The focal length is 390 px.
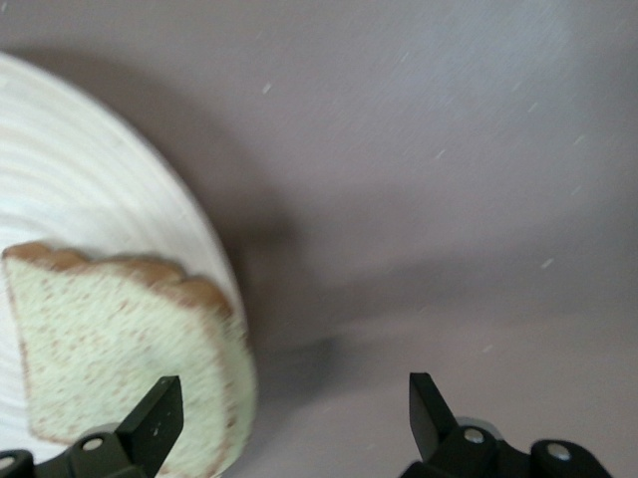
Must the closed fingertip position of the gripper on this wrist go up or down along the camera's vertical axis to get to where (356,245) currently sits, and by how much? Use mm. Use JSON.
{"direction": "up", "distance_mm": 57}

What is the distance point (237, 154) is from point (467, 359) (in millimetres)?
169

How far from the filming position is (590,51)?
17.4 cm

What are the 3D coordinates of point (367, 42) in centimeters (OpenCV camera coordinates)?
(2.2, -9.6, 18.5)

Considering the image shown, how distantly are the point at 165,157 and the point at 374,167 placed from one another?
0.374 feet

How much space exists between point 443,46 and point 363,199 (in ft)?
0.269

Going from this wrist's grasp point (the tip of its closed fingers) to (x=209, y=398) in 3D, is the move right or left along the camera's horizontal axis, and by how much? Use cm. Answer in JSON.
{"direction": "left", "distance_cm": 4.0}

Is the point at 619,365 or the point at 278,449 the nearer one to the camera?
the point at 619,365

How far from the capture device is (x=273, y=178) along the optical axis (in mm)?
206

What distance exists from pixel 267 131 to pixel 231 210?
4.7 cm

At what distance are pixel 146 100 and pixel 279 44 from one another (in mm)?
78

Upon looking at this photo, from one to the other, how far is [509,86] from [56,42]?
0.236 meters

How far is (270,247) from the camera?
8.43 inches

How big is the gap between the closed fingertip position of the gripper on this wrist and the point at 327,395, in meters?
0.075

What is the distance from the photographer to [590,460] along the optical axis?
0.092 meters

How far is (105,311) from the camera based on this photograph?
0.183m

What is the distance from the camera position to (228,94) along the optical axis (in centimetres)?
19.9

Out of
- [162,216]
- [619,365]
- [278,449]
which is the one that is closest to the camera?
[162,216]

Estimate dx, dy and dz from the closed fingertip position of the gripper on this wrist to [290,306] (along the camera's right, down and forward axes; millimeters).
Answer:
(-7, -22, 56)

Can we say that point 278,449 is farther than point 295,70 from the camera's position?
Yes

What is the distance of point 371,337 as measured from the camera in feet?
0.716

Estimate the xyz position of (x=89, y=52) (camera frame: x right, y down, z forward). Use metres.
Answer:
(-0.124, -0.101, 0.205)

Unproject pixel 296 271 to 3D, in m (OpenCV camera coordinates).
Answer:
(-0.014, 0.017, 0.215)

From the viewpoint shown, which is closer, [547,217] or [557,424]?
[547,217]

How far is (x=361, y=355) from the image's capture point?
0.727 feet

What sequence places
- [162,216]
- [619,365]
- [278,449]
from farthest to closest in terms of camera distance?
1. [278,449]
2. [619,365]
3. [162,216]

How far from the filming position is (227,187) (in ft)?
0.690
